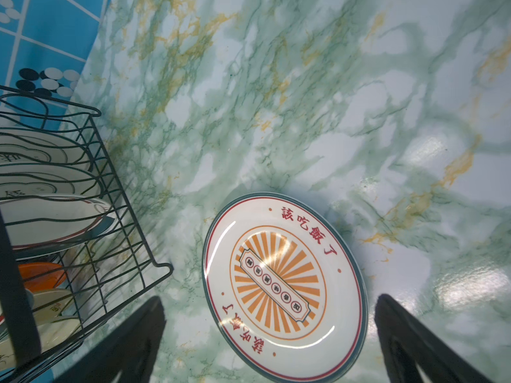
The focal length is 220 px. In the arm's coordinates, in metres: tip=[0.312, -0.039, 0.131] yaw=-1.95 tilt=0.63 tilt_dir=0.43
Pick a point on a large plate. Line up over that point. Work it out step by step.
Large plate: at (34, 140)
Spot straight below the gripper: (324, 239)
Gap right in the image ≈ -0.401 m
Gap up in the image ≈ 0.099 m
Image right, in the arm's axes = (cos(yaw), sin(yaw)) = (cos(-1.95), sin(-1.95)) = (-0.370, -0.929)
Image up, in the arm's axes = (-sin(yaw), cos(yaw)) = (0.929, -0.370)
Move = gap right * image right + gap up * image up = -0.401 * (-0.370, -0.929) + 0.099 * (0.929, -0.370) = (0.240, 0.336) m
Goal = tip + move = (0.312, -0.039) + (0.240, 0.336) = (0.552, 0.297) m
Length of the move = sqrt(0.240^2 + 0.336^2) = 0.413 m
Lined up to begin with (within 0.02 m)? 0.413 >= 0.02, so no
